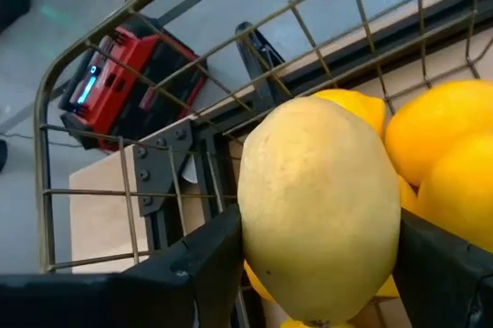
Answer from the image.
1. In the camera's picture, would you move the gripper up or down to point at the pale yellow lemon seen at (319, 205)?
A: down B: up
B
